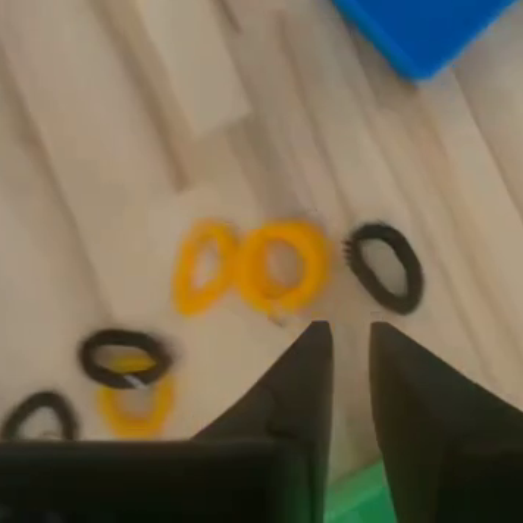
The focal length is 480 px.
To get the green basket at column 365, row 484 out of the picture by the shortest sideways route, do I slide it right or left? right
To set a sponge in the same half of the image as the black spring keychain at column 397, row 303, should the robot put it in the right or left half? right
